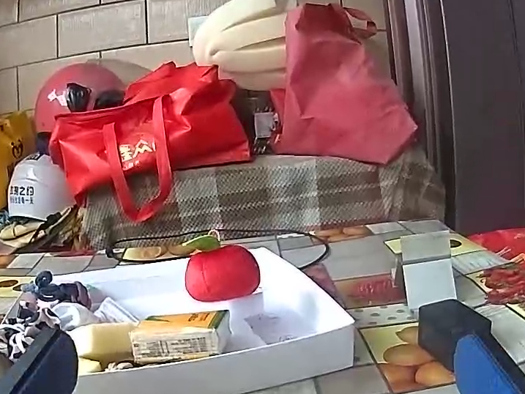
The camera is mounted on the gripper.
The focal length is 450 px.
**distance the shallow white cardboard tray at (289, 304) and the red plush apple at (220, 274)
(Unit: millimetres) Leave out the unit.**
129

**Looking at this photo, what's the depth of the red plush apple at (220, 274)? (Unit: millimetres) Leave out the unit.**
383

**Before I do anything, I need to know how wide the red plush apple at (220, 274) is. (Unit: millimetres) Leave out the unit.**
46

